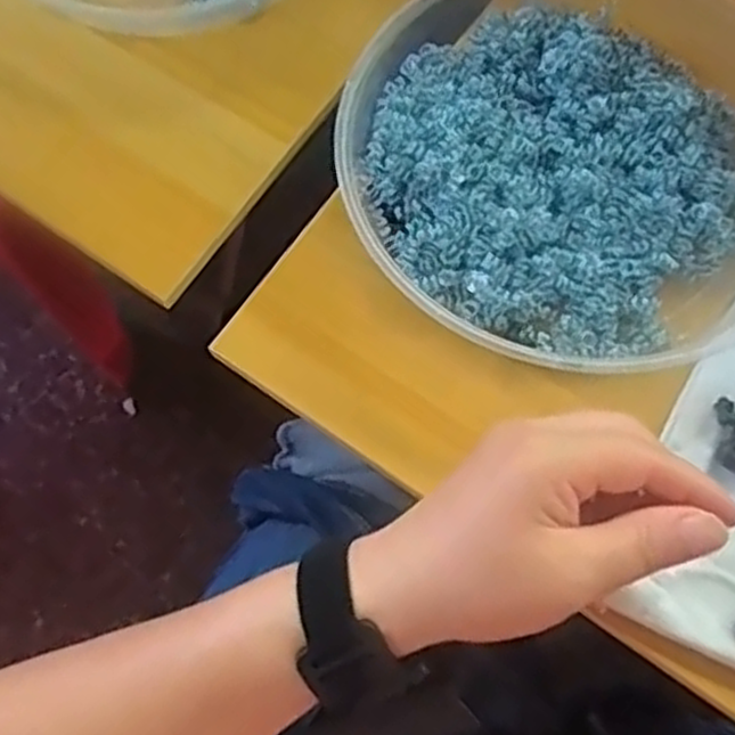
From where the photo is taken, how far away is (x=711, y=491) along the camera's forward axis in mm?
350

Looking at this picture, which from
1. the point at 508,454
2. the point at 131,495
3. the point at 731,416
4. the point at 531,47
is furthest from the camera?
the point at 131,495

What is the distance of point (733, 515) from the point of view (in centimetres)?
35.2

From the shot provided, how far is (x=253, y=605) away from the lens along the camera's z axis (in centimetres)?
35.5

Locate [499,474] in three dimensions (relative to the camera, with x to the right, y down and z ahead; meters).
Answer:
(0.051, 0.041, 0.341)

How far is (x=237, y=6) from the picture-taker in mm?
460

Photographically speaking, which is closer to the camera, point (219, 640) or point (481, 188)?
point (219, 640)

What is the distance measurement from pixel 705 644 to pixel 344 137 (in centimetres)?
27.2

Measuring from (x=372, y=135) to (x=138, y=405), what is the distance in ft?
1.885

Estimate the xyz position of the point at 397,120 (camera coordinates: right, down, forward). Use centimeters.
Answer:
(1.5, -12.6, 43.5)

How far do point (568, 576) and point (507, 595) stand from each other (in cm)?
2.3

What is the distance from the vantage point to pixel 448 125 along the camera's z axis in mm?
432

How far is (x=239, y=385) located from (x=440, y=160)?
0.526 m

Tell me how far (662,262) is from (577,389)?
0.073 meters

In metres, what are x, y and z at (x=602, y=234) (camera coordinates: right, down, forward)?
(0.113, -0.065, 0.420)

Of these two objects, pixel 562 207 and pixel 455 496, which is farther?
pixel 562 207

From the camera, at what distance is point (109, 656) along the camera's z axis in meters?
0.359

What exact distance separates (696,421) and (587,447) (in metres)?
0.097

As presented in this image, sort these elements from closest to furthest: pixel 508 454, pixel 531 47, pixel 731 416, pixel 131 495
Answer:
1. pixel 508 454
2. pixel 731 416
3. pixel 531 47
4. pixel 131 495

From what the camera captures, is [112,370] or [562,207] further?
[112,370]

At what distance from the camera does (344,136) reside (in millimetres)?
411

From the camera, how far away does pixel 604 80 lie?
440mm

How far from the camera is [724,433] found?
404 mm
